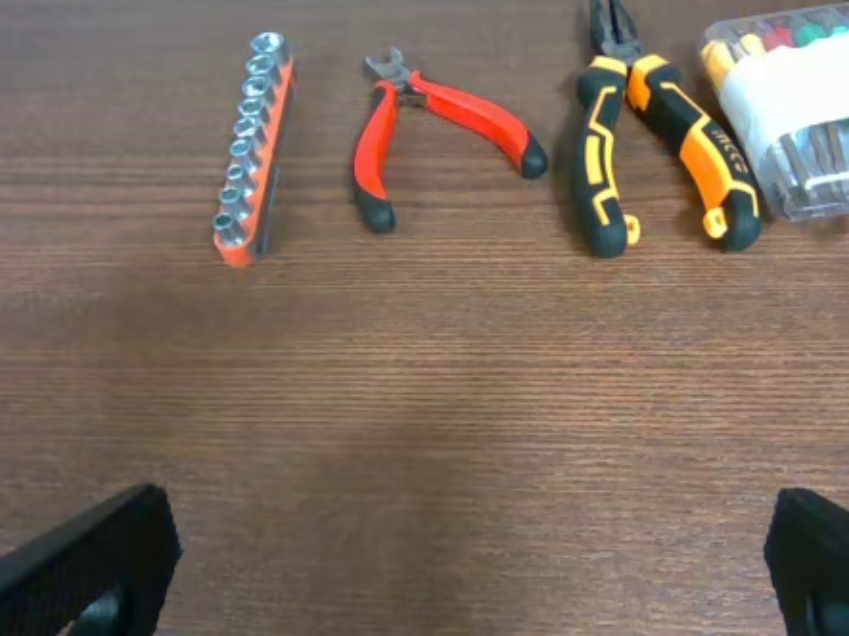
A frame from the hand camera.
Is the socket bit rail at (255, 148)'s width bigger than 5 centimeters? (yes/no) No
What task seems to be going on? The gripper seems to be about to pick up or sort the items on the table.
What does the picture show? A gripper's dark fingers are over a brown wood-grain surface with two pairs of hand tools, a rail of sockets and a clear plastic case along the far side.
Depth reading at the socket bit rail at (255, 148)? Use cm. 26.3
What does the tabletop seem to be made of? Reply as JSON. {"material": "wood"}
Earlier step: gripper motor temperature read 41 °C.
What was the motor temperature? The gripper motor temperature was 41 °C.
